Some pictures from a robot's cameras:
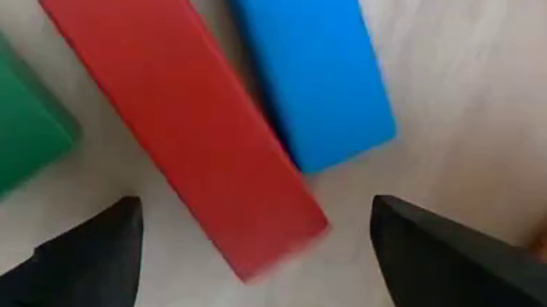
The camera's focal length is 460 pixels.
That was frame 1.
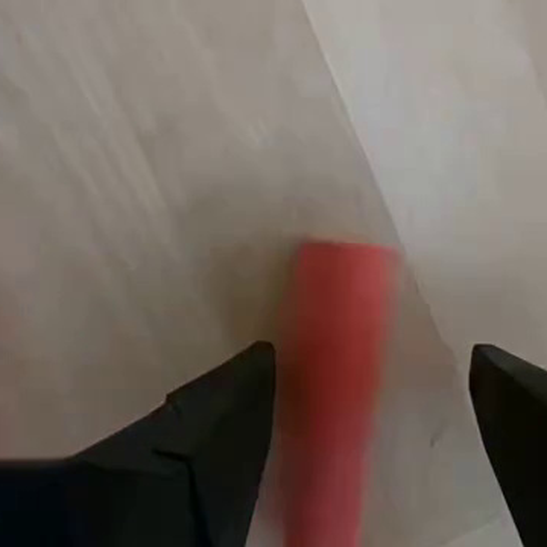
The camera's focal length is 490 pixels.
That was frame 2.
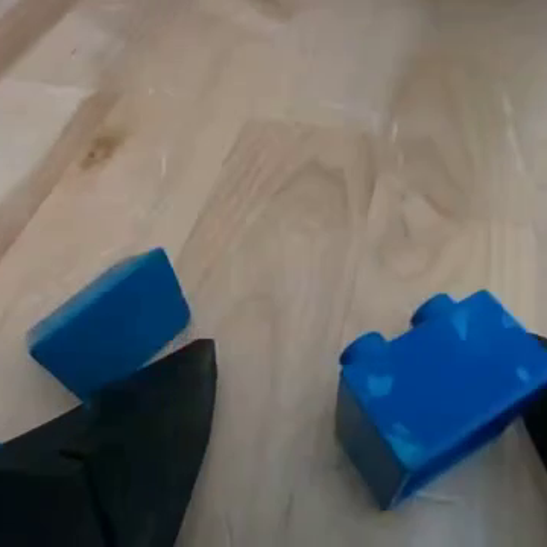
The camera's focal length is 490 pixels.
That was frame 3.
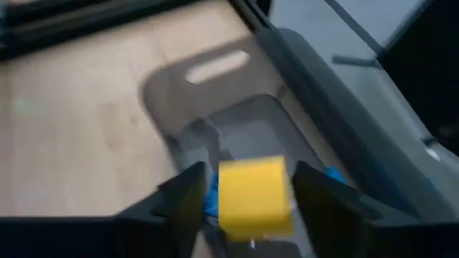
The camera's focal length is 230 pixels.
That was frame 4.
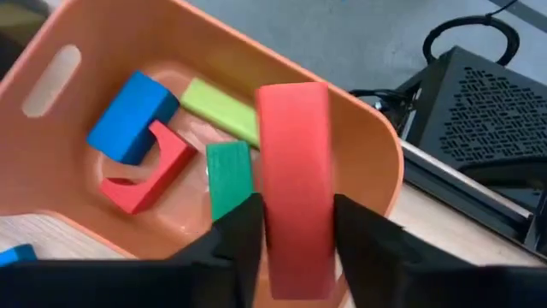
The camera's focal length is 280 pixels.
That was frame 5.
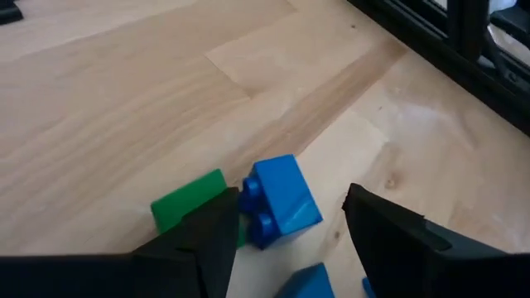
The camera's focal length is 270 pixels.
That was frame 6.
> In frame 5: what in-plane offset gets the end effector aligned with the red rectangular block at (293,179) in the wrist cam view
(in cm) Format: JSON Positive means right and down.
{"right_cm": -0.4, "down_cm": -1.5}
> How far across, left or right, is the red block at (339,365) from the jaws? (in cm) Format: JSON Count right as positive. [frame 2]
{"right_cm": -0.9}
